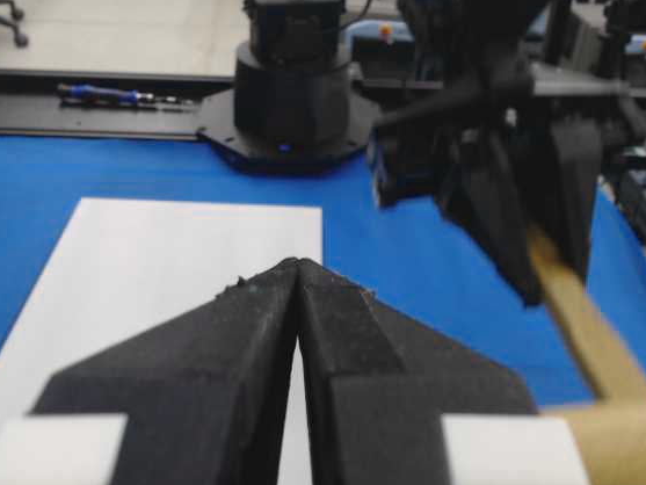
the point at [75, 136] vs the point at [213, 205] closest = The point at [213, 205]
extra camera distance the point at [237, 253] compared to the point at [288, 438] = 16.8 cm
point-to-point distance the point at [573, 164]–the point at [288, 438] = 23.5 cm
